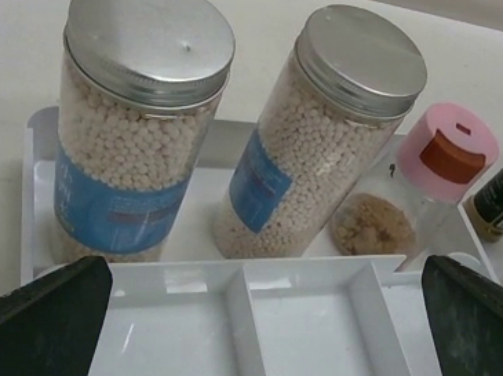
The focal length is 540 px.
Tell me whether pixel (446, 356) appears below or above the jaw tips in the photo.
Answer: below
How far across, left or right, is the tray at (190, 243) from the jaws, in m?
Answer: left 0.048m
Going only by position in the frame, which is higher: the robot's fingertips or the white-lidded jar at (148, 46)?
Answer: the white-lidded jar at (148, 46)
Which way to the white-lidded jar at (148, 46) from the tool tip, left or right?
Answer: left
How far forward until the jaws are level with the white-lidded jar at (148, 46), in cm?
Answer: 7.3cm
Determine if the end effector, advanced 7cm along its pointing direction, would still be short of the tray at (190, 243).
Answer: yes
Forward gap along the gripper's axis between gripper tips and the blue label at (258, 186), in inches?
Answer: 3.8in
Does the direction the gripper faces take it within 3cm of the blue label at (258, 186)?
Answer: no
